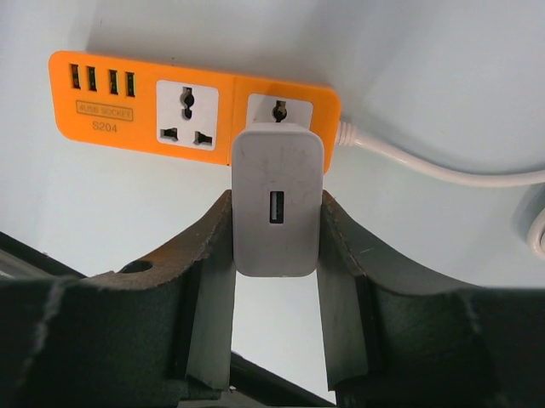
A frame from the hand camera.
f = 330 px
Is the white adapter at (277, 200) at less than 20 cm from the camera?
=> Yes
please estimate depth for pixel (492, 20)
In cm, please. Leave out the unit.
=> 19.5
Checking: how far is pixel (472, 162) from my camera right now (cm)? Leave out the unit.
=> 21.2
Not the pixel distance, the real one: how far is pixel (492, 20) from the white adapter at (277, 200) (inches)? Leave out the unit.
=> 7.0
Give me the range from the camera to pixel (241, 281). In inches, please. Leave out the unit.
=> 9.7
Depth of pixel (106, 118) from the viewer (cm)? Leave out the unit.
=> 20.2
